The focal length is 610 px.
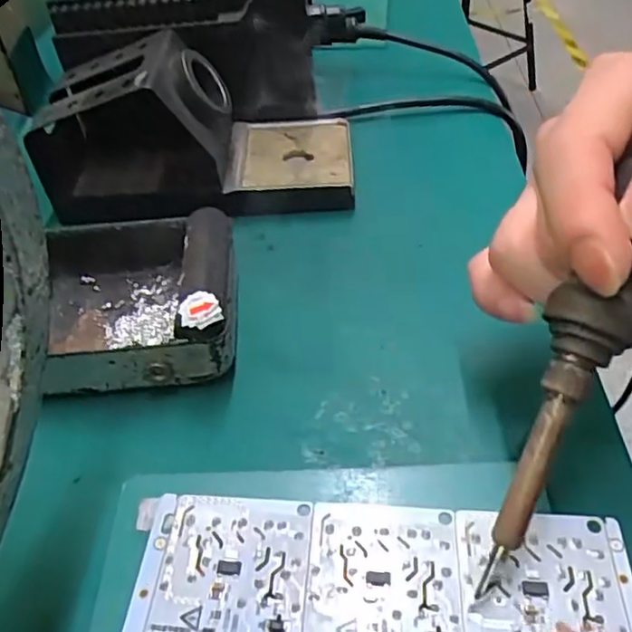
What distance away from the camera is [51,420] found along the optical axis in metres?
0.239

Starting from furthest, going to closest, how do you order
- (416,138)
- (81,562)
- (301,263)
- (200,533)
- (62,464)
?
1. (416,138)
2. (301,263)
3. (62,464)
4. (81,562)
5. (200,533)

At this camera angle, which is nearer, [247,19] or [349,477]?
[349,477]

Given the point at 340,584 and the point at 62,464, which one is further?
the point at 62,464

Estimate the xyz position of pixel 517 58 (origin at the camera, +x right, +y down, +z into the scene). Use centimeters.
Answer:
(58.1, -74.3, 174.7)

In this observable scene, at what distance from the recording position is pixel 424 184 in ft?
1.130

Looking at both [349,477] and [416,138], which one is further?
[416,138]

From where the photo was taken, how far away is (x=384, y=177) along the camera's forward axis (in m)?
0.340

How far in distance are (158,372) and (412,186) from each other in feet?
0.603

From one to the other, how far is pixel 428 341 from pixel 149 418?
0.119 meters

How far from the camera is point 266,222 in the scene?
0.323 meters

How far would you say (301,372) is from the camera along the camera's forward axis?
0.820ft

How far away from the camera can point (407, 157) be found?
358 millimetres

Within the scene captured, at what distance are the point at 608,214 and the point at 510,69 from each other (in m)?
1.867

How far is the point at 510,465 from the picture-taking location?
21.1 centimetres

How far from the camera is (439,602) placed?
0.163 m

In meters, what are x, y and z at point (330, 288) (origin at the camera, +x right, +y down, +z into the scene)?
(0.007, -0.013, 0.283)

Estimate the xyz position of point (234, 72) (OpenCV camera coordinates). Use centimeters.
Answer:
(-4.6, -13.7, 34.0)

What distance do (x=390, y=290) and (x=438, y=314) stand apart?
0.084ft

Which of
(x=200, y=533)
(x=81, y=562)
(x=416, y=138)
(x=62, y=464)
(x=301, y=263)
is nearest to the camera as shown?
(x=200, y=533)

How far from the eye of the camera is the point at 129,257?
288 mm

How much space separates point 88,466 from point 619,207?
195mm

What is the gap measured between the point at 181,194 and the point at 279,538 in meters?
0.201
